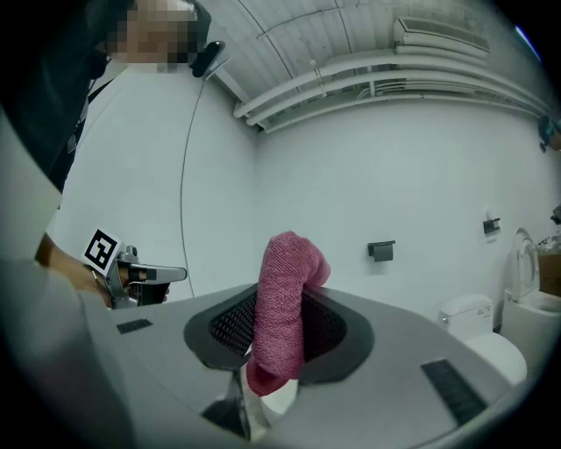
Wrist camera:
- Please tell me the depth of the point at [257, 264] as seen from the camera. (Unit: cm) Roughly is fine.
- ~127 cm
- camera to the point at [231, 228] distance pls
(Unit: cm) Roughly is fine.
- ~105 cm
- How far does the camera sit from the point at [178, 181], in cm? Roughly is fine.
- ~68 cm
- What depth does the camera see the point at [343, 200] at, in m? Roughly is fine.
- ~0.99 m
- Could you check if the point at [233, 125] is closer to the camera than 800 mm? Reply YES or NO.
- NO
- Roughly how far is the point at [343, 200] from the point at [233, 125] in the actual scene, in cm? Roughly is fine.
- ~131 cm
